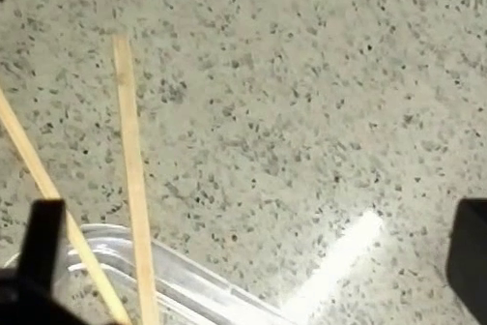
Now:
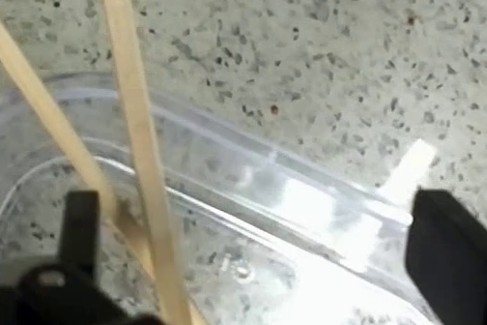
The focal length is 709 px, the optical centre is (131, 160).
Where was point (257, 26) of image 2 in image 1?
[226, 176]
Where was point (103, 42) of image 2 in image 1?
[117, 182]
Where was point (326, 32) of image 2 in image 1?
[275, 184]
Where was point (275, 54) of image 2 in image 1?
[238, 198]
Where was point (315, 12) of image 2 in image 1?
[269, 168]
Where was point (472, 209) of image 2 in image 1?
[369, 319]
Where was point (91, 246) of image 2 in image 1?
on the gripper
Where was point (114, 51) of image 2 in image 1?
[124, 189]
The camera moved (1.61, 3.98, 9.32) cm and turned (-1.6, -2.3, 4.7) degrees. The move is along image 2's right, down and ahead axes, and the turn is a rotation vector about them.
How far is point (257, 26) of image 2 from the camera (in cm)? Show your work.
In image 1: (226, 176)
Lens distortion: small
Without the rotation = (226, 176) rotated by (1.6, 2.3, -4.7) degrees = (255, 147)
Parallax in y = 147 - 26 = 121 px
Pixels from centre = 147 - 160 = -13 px
Depth = (focal length · move down - pixels from centre · move ahead) / parallax = (709 · 3.98 - (-13) · 9.32) / 121 = (2821.82 - (-121.16)) / 121 = 2942.98 / 121 = 24.3 cm
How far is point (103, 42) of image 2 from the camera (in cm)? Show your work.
In image 1: (117, 182)
Lens distortion: small
Without the rotation = (117, 182) rotated by (1.6, 2.3, -4.7) degrees = (146, 162)
Parallax in y = 162 - 42 = 120 px
Pixels from centre = 162 - 160 = 2 px
Depth = (focal length · move down - pixels from centre · move ahead) / parallax = (709 · 3.98 - 2 · 9.32) / 120 = (2821.82 - 18.64) / 120 = 2803.18 / 120 = 23.4 cm
